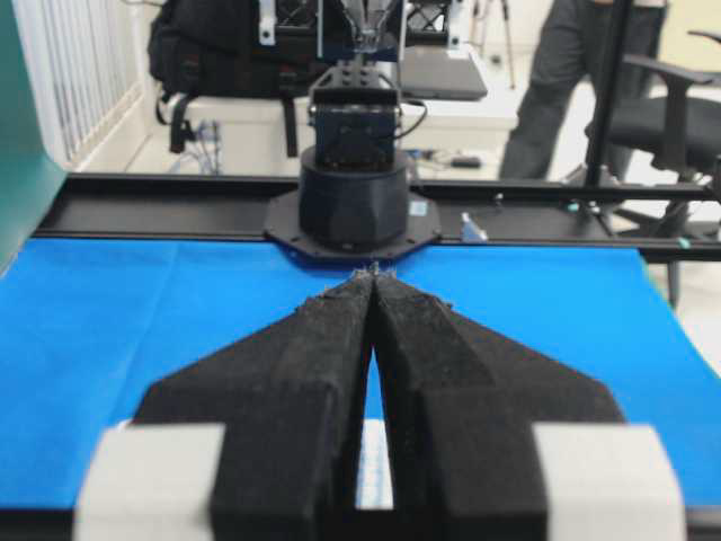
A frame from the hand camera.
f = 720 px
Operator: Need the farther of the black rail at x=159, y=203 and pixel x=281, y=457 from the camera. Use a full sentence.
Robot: Ranking the black rail at x=159, y=203 and pixel x=281, y=457 by depth, the farther comes out as the black rail at x=159, y=203.
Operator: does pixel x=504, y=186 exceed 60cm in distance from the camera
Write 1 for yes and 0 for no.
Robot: 1
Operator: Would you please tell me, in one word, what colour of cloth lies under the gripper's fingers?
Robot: Blue
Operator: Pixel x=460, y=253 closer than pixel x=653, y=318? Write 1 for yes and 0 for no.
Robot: 0
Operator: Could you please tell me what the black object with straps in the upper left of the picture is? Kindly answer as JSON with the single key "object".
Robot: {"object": "backpack"}
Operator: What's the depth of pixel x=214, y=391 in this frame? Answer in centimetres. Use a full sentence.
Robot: As far as I can tell, pixel x=214, y=391 is 7.7cm from the camera.
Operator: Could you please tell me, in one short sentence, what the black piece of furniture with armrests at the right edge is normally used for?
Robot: It is normally used for sitting on.
